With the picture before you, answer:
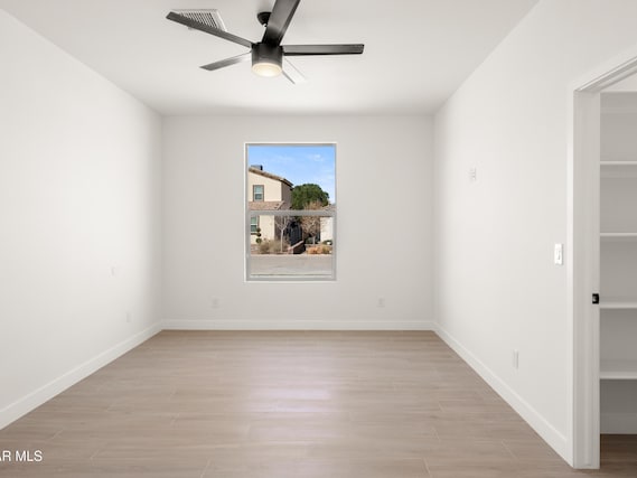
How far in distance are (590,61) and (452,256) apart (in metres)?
2.82

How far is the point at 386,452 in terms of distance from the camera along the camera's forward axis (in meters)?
2.54

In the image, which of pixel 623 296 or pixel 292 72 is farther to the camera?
pixel 292 72

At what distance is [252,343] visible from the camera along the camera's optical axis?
5023 mm

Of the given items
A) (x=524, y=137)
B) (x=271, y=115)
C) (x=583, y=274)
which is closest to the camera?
(x=583, y=274)

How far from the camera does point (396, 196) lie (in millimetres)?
5686

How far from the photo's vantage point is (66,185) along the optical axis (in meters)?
3.65

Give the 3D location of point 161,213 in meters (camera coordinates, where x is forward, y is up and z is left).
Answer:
(5.71, 0.33, 2.03)

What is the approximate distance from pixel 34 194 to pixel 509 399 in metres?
3.81

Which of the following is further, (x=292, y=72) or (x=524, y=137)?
(x=292, y=72)

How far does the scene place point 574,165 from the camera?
7.76 feet

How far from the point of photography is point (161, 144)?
5706 millimetres

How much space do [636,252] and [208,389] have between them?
3.18 meters

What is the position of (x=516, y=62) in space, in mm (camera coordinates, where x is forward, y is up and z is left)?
(3190, 1291, -1445)

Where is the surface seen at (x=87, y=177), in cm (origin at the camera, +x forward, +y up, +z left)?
(398, 56, 208)

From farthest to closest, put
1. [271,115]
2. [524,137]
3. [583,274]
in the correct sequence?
[271,115]
[524,137]
[583,274]

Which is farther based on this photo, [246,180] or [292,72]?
[246,180]

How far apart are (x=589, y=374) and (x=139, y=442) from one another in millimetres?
2623

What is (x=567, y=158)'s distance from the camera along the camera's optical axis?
245 cm

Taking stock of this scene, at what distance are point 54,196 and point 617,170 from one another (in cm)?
394

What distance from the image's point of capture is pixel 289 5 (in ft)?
8.02

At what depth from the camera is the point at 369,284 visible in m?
5.70

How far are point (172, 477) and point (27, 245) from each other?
197cm
